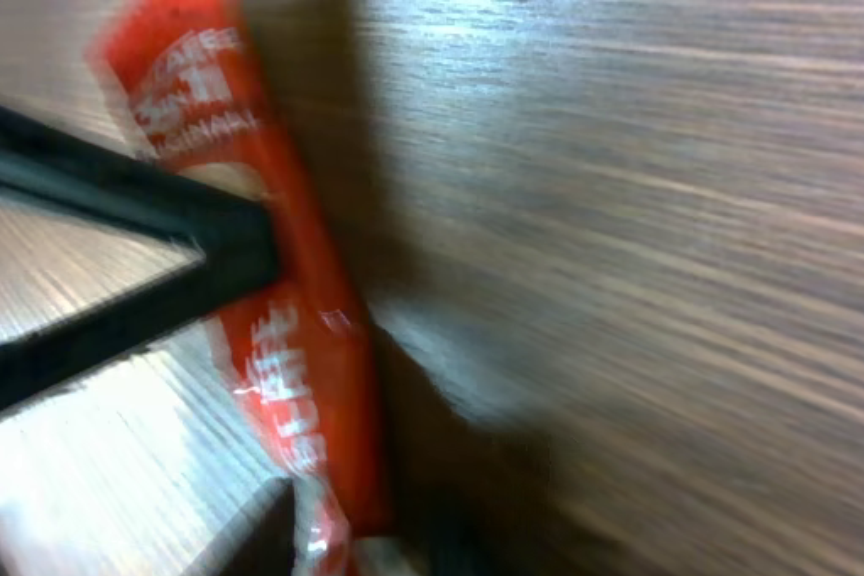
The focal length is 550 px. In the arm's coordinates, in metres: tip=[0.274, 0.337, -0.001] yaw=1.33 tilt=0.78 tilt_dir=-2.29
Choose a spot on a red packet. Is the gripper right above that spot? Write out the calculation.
Red packet: at (174, 53)
Where the gripper would land: (377, 495)
Gap right in the picture ≈ -0.049 m
Gap up in the picture ≈ 0.086 m
Picture right, in the arm's axes = (cos(yaw), sin(yaw)) = (cos(1.33), sin(1.33)) = (0.238, 0.971)
Picture up, in the arm's axes = (-sin(yaw), cos(yaw)) = (-0.971, 0.238)
Move = gap right × picture right + gap up × picture up = -0.049 × (0.238, 0.971) + 0.086 × (-0.971, 0.238) = (-0.095, -0.027) m
Target = tip + move = (0.274, 0.337) + (-0.095, -0.027) = (0.179, 0.310) m
Distance to move = √((-0.095)² + (-0.027)²) = 0.099 m
Lined up (within 0.02 m)? 0.099 ≥ 0.02, so no
